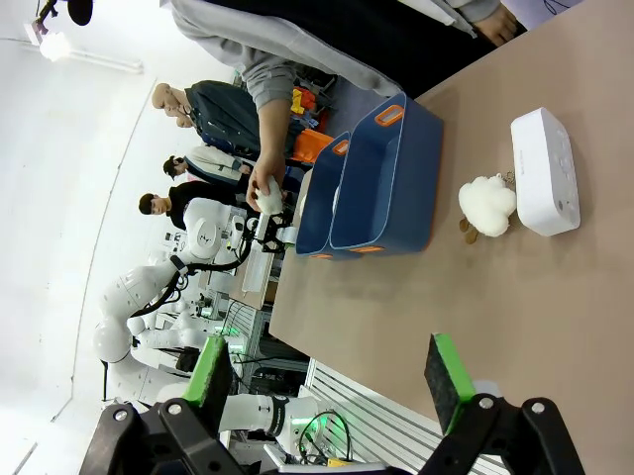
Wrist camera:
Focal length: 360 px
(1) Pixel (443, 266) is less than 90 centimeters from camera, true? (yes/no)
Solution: Yes.
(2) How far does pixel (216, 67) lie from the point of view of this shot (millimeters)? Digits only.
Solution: 4133
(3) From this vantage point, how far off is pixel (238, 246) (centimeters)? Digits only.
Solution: 103.9
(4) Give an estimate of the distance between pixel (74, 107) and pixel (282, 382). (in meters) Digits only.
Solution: 4.211
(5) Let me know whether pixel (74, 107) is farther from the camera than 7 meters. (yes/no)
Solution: No.
